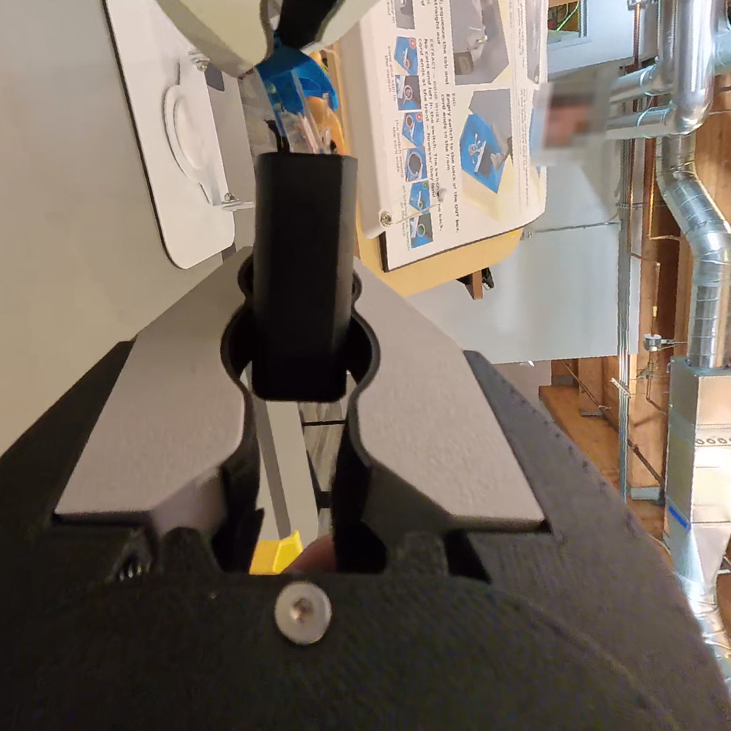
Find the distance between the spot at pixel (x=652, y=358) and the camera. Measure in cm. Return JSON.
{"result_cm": 422.1}
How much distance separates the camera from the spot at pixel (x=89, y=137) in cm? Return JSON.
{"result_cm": 25.0}
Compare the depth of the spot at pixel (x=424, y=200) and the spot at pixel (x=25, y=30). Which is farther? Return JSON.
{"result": "spot at pixel (x=424, y=200)"}
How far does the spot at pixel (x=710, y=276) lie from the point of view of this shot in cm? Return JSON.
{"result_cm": 310.5}
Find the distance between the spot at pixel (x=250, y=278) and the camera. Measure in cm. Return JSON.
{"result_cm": 11.2}
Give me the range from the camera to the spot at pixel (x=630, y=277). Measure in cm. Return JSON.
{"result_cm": 447.2}
